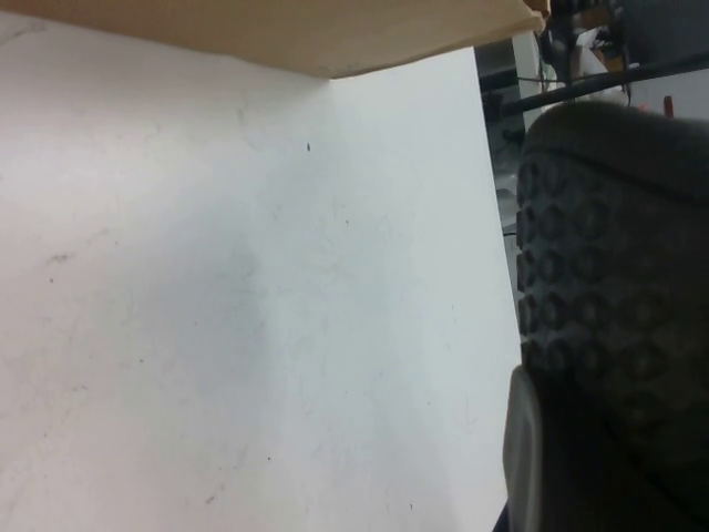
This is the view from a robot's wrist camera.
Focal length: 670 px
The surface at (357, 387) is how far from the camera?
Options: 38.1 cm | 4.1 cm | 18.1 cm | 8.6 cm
38.1 cm
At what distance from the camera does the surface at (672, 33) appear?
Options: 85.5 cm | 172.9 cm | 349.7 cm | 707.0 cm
172.9 cm
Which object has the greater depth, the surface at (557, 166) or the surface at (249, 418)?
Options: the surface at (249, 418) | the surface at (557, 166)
the surface at (249, 418)
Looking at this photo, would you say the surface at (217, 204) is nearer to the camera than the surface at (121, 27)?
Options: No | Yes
No
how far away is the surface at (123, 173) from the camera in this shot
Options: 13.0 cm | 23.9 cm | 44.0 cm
23.9 cm
